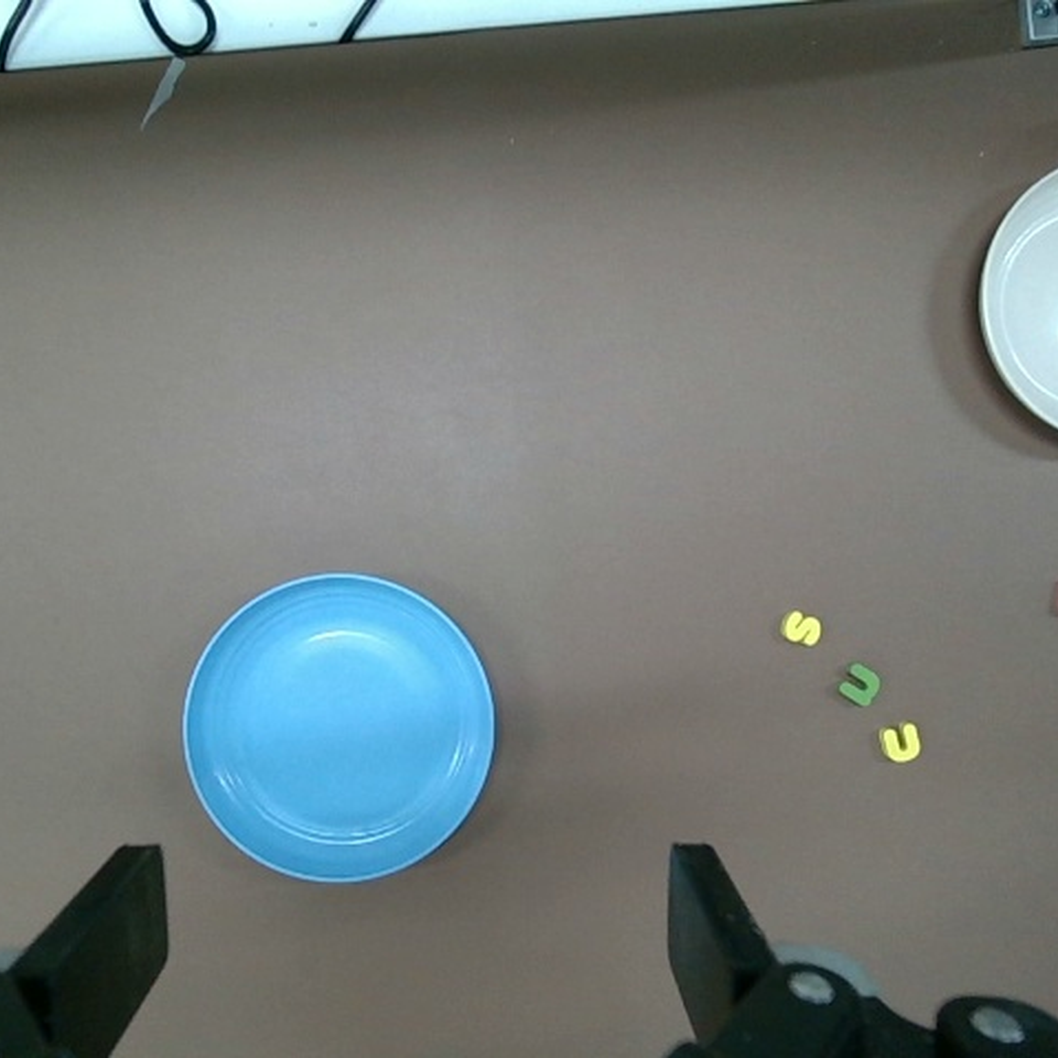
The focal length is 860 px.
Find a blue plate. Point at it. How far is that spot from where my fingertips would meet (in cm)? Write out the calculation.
Where the fingertips would meet: pixel (420, 861), depth ~ 16.4 cm
Blue plate: pixel (338, 717), depth ~ 56.6 cm
Forward = object depth - fingertip depth = 56.6 - 16.4 = 40.2 cm
Right of the fingertips ~ -8.0 cm
Down from the fingertips ~ 5.6 cm
Distance = sqrt(forward**2 + right**2 + down**2) = sqrt(40.2**2 + (-8.0)**2 + 5.6**2) = 41.4 cm
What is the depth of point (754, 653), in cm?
58.1
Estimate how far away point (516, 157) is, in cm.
58.1
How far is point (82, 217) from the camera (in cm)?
57.0
